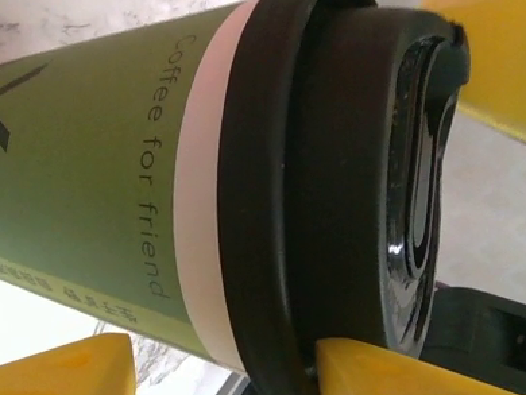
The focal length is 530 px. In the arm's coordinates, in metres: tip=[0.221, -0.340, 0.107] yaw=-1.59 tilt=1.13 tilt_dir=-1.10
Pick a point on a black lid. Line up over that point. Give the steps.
Black lid: pixel (341, 92)
Where the gripper would land: (227, 361)
Error right in the picture ≈ -0.003 m
Error up in the picture ≈ 0.047 m
Picture right, in the arm's axes = (cos(yaw), sin(yaw)) = (cos(-1.59), sin(-1.59)) = (-0.019, -1.000)
Picture up, in the arm's axes = (-sin(yaw), cos(yaw)) = (1.000, -0.019)
Move = error right · picture right + error up · picture up = -0.003 · (-0.019, -1.000) + 0.047 · (1.000, -0.019) = (0.047, 0.002) m
New position = tip + move = (0.221, -0.340) + (0.047, 0.002) = (0.268, -0.338) m
Length of the move = √(0.047² + 0.002²) = 0.047 m
Lined up before the move (within 0.02 m)? 0.047 ≥ 0.02, so no
